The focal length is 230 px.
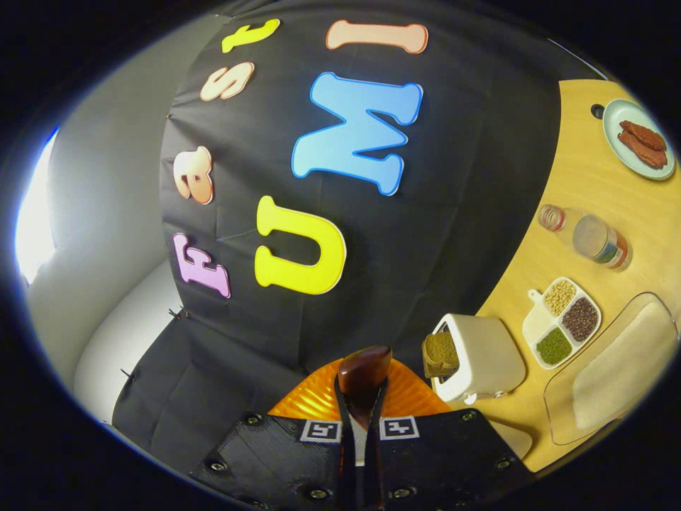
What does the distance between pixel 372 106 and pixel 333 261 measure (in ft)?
1.69

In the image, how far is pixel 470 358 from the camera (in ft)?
1.13

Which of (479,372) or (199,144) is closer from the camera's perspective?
(479,372)

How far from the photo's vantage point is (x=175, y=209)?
0.78m

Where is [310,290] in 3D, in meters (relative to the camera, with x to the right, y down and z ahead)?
(-0.102, 0.133, 0.759)

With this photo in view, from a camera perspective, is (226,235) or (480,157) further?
(226,235)

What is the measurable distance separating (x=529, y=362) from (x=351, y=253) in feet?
1.93

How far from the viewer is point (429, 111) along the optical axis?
440mm

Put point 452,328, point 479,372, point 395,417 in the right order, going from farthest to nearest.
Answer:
point 452,328 → point 479,372 → point 395,417

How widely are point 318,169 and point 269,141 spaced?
0.20m

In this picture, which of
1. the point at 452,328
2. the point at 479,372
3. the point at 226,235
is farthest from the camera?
the point at 226,235

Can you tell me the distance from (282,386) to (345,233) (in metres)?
0.80

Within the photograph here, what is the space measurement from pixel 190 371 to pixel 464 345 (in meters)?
1.26

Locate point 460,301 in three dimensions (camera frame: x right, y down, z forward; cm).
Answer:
(38.9, 17.3, 66.7)

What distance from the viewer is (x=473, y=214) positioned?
1.763 feet

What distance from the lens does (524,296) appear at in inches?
16.29

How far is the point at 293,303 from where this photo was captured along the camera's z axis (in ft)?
2.63

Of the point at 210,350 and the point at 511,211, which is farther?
the point at 210,350

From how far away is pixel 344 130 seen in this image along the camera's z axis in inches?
20.47

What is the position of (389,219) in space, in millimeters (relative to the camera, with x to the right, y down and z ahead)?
(134, -111, 611)

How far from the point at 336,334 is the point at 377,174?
635 millimetres

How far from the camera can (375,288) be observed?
71.5cm

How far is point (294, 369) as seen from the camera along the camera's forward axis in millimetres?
851
